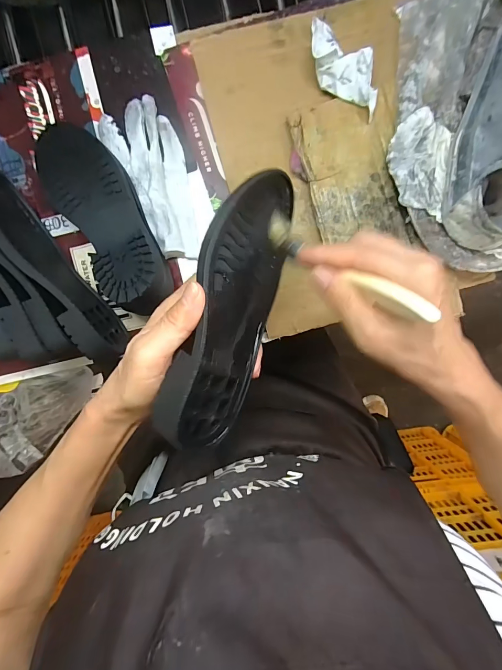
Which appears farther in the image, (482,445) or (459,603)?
(482,445)

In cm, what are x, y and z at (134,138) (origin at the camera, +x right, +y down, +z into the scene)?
(-12.4, -20.8, 35.8)

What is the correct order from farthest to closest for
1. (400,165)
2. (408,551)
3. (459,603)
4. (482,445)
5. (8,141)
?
(8,141), (400,165), (482,445), (408,551), (459,603)

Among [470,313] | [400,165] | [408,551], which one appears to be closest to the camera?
[408,551]

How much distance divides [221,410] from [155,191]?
24.5 centimetres

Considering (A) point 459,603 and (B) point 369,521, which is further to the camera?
(B) point 369,521

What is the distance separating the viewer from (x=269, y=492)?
0.711 feet

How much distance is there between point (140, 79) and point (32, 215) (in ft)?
0.617

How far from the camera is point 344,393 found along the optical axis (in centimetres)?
47.7

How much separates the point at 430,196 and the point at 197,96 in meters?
0.266

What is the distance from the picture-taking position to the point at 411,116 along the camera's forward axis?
330 millimetres

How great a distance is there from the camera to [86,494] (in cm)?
26.7

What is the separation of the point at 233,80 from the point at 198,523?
16.03 inches

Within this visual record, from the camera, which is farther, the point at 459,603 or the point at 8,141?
the point at 8,141

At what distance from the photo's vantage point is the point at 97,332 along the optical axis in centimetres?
32.9

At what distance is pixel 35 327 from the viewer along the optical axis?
12.99 inches

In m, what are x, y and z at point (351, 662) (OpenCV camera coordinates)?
(0.041, 0.134, 0.139)

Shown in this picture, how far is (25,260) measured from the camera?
12.24 inches

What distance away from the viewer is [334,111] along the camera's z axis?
1.148 ft

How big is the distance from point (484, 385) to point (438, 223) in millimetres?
195

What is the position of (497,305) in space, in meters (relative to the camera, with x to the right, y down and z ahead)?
(0.835, -0.100, 1.146)

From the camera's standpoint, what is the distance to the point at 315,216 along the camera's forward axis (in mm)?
363

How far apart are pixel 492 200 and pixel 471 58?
14.7cm
